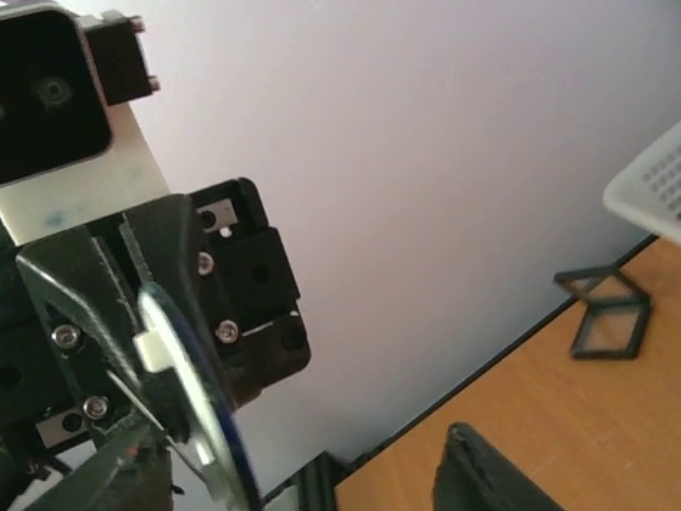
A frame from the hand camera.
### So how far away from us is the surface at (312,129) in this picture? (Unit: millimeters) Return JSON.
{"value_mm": 665}

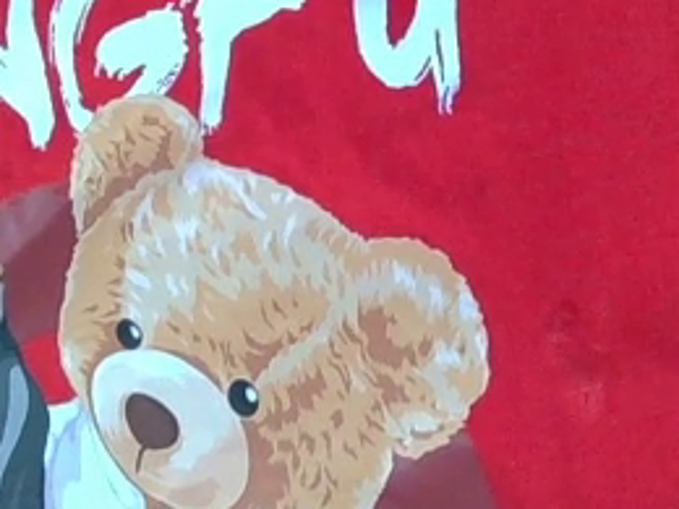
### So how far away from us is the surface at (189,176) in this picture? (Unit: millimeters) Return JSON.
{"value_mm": 263}

